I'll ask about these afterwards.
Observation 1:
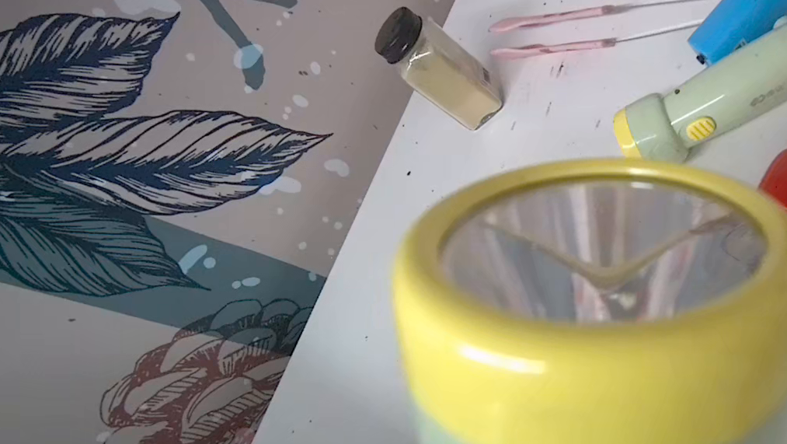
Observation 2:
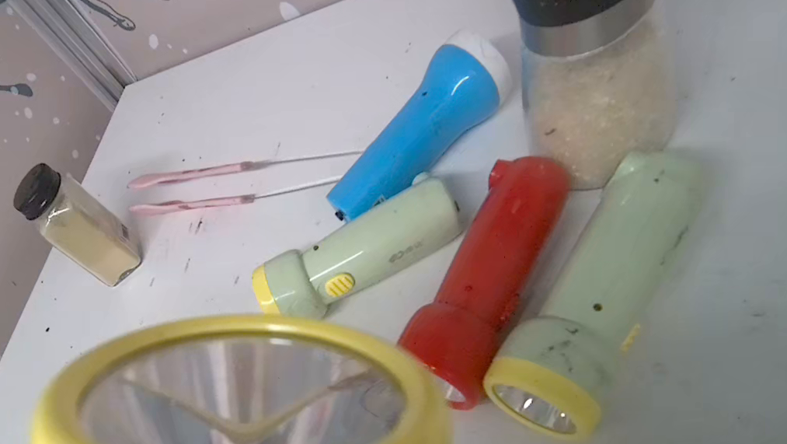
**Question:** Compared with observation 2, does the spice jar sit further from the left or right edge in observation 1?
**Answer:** left

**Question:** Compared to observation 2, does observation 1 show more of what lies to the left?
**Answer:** yes

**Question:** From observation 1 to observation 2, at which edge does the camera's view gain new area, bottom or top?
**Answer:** top

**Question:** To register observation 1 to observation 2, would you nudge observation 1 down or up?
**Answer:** down

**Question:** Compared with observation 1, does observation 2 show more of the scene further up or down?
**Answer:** up

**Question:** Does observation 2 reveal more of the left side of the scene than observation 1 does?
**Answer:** no

